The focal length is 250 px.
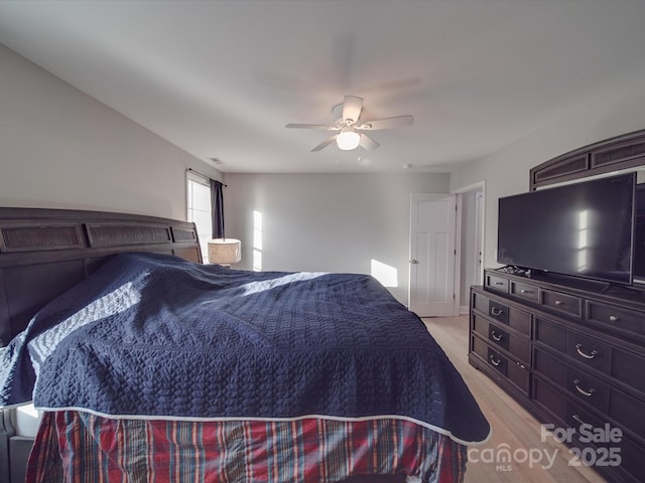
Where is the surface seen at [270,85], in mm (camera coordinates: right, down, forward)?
(-367, -1107, 1746)

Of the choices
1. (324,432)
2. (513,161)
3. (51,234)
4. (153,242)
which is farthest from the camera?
(513,161)

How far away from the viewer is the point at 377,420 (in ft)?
3.41

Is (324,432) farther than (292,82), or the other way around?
(292,82)

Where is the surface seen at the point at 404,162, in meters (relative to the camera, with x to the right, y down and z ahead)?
(1.22, -1.18, 3.68)

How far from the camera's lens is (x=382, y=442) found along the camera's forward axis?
1033mm

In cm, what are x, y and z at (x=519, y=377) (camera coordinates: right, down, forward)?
(160, 111, 201)

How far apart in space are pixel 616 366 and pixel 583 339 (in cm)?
19

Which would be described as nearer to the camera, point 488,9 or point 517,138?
point 488,9

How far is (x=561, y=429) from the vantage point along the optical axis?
166cm

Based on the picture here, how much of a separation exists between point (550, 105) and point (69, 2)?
124 inches

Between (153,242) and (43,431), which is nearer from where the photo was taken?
(43,431)

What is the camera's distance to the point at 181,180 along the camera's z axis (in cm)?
316

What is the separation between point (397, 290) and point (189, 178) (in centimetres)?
372

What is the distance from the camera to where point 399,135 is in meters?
2.64

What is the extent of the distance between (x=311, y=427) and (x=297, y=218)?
3.56m

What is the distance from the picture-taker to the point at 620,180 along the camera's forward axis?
1.54 m

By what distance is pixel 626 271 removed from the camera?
1.50 m

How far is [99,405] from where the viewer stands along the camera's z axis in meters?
1.03

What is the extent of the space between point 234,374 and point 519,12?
2123 mm

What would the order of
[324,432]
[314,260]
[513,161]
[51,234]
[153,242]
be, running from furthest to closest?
[314,260]
[513,161]
[153,242]
[51,234]
[324,432]

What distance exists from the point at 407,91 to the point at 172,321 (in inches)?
84.0

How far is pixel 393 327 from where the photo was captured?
4.09ft
